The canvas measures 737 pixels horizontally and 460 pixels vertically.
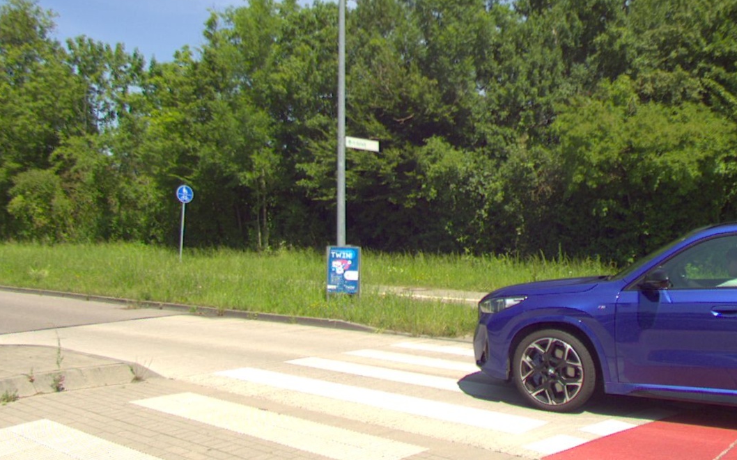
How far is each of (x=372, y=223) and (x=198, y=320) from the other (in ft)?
40.9

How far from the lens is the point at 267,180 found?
28268 millimetres

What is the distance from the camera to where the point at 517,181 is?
829 inches

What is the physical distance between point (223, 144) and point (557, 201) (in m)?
13.0

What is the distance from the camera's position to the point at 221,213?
30.6m

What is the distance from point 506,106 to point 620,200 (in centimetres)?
510

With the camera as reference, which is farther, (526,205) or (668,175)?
(526,205)

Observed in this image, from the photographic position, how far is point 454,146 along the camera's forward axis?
23.4 metres

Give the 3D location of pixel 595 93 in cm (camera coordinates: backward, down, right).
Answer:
(-2216, -429, 737)

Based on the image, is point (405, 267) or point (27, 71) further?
point (27, 71)

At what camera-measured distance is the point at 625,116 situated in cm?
2062

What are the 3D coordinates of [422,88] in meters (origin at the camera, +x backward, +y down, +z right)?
(-20.95, -4.20, 1.65)

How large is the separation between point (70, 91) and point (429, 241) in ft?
97.1

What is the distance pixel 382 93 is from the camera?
74.8 ft

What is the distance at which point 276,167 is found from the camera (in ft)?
96.3

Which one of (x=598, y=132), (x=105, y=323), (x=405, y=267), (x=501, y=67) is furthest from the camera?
(x=501, y=67)

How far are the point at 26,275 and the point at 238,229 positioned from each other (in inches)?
484

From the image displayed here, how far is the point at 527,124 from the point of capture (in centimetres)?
2233

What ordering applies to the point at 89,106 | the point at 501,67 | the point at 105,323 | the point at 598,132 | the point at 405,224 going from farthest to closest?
the point at 89,106, the point at 405,224, the point at 501,67, the point at 598,132, the point at 105,323

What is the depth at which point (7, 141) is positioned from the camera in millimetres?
43646

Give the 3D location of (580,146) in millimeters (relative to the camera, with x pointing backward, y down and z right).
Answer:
(-17985, -2141, 5572)

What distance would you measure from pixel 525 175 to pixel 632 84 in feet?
14.4

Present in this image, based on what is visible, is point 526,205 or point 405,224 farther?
point 405,224
